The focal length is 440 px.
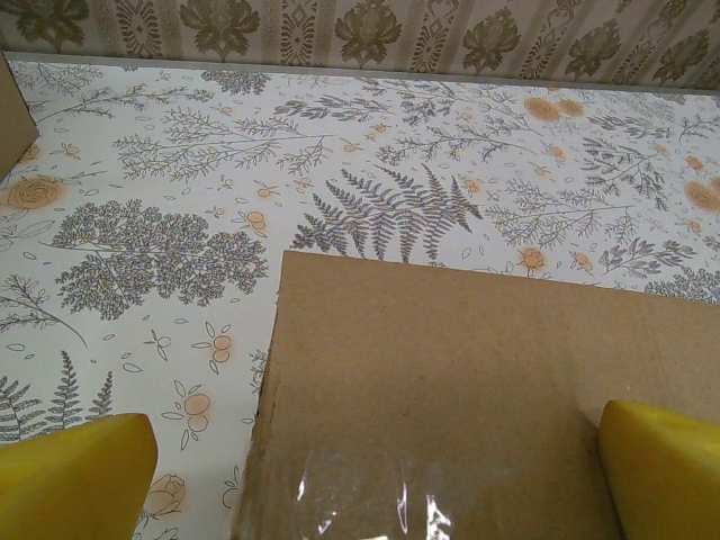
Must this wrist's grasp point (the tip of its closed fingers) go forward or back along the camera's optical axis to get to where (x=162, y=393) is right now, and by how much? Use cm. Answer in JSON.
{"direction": "forward", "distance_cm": 13.9}

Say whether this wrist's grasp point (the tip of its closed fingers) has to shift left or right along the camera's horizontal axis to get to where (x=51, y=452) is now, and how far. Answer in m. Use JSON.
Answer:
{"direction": "left", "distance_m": 0.055}

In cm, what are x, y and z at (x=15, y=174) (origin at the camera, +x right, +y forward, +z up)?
(-23.3, 29.0, 6.4)

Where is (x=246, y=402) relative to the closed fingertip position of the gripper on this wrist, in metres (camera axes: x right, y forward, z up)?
(-0.066, 0.146, -0.038)

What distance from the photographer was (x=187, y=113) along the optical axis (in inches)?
13.96

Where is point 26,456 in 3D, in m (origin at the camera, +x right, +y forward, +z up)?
(-0.057, 0.074, -0.032)

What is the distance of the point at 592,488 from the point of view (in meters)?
0.086

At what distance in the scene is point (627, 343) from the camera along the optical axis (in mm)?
105

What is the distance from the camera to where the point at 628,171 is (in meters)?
0.435

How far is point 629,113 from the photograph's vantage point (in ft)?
1.640

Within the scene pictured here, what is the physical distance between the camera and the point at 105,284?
260mm

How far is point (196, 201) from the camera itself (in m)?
0.307

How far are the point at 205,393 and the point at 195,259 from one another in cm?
8.9

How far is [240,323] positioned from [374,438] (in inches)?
7.83

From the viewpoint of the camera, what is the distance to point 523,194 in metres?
0.383

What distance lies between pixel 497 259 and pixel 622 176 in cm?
19.8

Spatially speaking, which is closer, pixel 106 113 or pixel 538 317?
pixel 538 317

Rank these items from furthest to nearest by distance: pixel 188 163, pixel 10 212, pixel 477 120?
pixel 477 120 → pixel 188 163 → pixel 10 212

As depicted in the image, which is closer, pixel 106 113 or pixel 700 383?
pixel 700 383

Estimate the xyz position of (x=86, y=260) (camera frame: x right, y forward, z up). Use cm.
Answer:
(-17.0, 26.6, 0.6)

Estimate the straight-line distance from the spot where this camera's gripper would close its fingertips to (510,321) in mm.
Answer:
40

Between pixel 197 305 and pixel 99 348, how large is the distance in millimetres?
56

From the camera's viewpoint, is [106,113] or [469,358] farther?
[106,113]

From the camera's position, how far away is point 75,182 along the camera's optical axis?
0.296 metres

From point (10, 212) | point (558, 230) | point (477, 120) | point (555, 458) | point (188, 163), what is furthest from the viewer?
point (477, 120)

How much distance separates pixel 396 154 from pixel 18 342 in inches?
11.53

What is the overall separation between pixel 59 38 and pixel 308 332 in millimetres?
449
